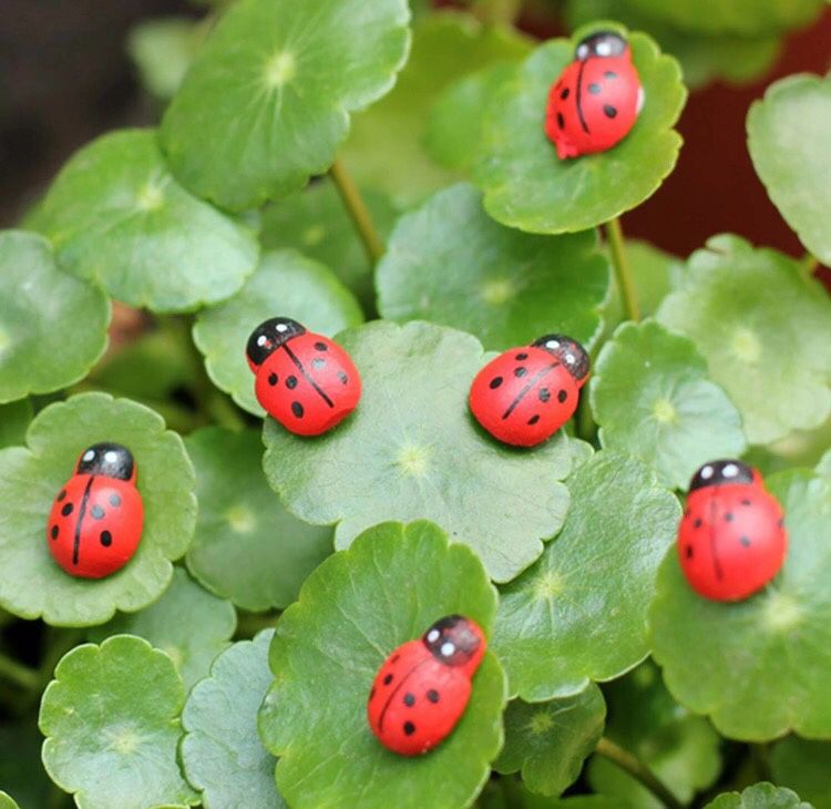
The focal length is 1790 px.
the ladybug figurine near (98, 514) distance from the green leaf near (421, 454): 2.9 cm
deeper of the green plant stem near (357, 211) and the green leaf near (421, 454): The green plant stem
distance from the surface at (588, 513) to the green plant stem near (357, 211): 5.2 cm
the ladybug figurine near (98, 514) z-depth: 15.9 cm
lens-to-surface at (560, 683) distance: 14.7 cm
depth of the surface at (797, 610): 14.1 cm
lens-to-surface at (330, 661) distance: 15.1 cm
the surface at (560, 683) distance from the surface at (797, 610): 2.0 cm
